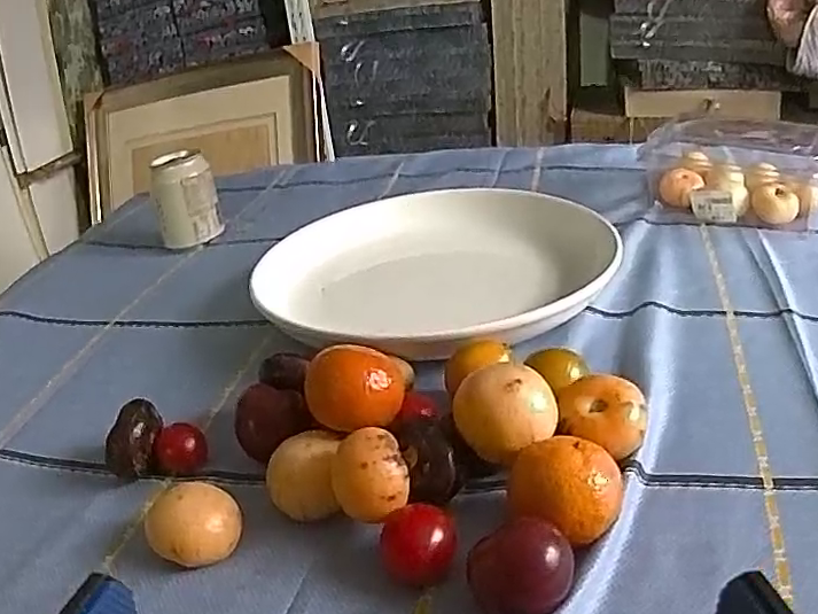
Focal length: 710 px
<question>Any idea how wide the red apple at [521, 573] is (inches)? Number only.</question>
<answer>1.6</answer>
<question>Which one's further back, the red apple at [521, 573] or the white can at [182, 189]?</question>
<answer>white can</answer>
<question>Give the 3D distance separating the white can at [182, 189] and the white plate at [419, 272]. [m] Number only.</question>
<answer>0.264</answer>
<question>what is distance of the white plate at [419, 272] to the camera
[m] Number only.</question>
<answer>0.521</answer>
